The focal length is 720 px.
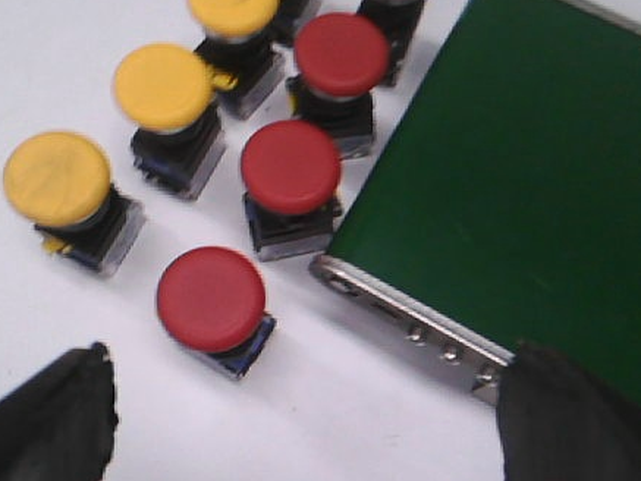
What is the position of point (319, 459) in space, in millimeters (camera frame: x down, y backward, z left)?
(92, -305, 1)

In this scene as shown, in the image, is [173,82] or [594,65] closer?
[173,82]

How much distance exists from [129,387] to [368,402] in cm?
10.3

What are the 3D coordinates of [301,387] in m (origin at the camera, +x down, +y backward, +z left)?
(0.064, -0.315, 0.008)

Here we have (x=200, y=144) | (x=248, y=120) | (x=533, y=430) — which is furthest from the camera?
(x=248, y=120)

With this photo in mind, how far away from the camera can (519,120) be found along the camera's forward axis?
11.16 inches

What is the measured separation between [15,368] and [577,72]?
266 millimetres

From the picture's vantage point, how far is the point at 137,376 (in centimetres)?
31.2

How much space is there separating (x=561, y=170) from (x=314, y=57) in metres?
0.104

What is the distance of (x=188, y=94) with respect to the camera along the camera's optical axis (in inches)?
10.71

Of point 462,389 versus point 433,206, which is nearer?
point 433,206

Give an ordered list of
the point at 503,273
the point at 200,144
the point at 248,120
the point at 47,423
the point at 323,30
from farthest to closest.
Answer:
1. the point at 248,120
2. the point at 200,144
3. the point at 323,30
4. the point at 503,273
5. the point at 47,423

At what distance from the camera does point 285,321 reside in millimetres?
323

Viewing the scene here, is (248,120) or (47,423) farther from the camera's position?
(248,120)

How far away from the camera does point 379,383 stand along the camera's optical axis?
0.317m

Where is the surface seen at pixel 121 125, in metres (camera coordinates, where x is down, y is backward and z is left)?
(-0.056, -0.351, 0.098)

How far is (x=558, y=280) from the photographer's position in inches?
10.36

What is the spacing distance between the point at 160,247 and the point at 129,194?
0.031 metres

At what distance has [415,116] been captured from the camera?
0.282 meters

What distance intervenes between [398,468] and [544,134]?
15.0 centimetres

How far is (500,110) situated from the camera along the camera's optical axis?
0.932 feet

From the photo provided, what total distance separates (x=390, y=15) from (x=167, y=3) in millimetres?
128

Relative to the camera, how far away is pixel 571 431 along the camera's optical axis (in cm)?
9.9
